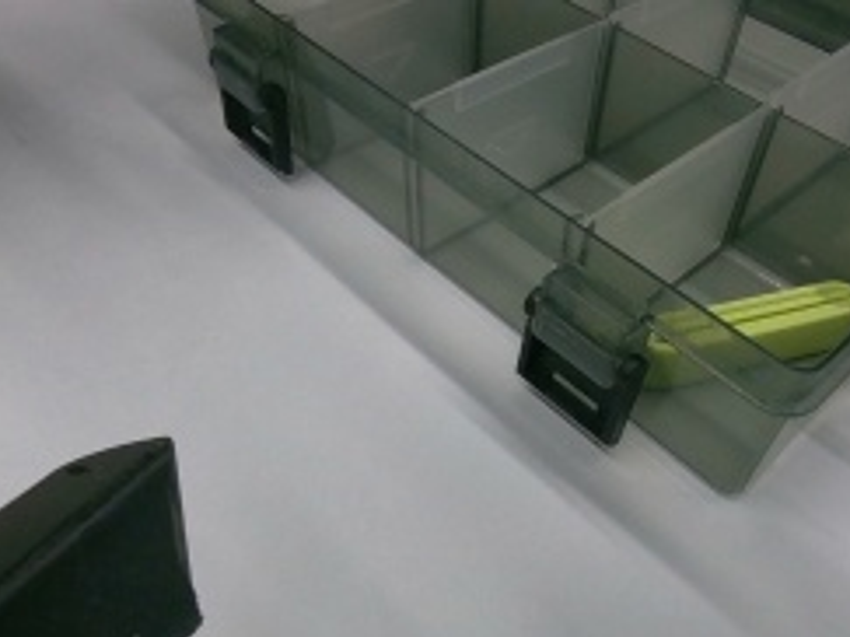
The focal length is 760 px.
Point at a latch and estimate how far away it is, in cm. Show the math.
Pixel: (585, 362)
Opposite edges: (525, 307), (638, 395)
Size in pixels = √((638 - 525)² + (395 - 307)²) = 143 px
Real size ≈ 2.8 cm
Depth = focal length × real size / size in pixels = 760 × 2.8 / 143 = 14.9 cm
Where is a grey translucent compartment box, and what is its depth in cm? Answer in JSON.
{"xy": [802, 134], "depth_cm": 16.5}
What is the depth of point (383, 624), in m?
0.137
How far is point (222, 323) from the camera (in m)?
0.178
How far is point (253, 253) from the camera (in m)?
0.192
